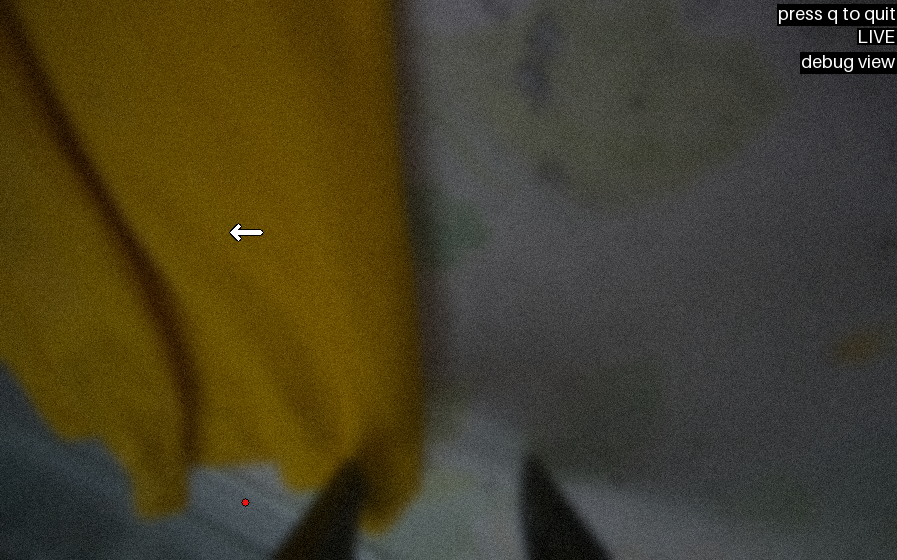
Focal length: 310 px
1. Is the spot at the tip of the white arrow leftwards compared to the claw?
Yes.
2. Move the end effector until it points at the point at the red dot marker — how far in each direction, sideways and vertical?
10.5cm to the left / 8.5cm down.
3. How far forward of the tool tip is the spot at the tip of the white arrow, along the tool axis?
Around 1.8cm.
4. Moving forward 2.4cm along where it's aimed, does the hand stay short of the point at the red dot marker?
Yes.
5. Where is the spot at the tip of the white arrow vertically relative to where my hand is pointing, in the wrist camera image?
6.5cm up.
